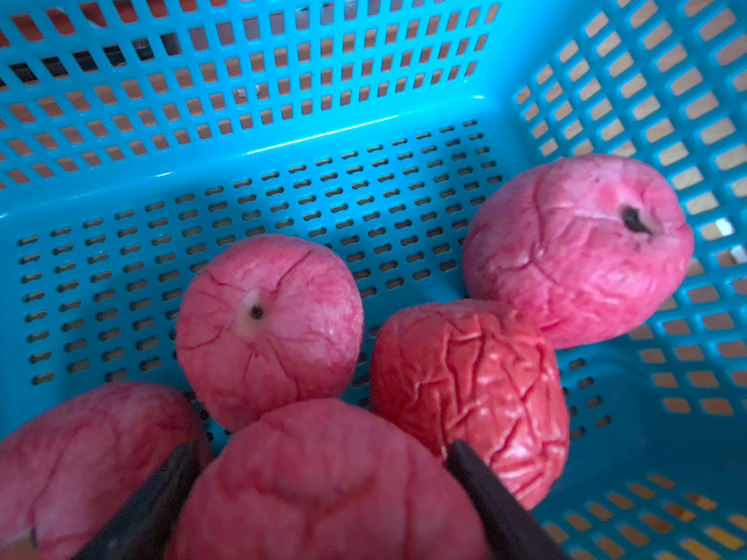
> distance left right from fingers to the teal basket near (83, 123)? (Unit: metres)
left: 0.102
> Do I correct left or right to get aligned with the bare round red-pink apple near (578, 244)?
right
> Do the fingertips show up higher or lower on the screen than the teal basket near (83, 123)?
lower
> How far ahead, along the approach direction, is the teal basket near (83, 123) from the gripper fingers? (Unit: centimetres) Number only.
9.3
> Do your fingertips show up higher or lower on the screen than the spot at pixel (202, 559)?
higher
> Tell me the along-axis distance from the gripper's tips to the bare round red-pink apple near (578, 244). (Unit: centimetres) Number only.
4.6
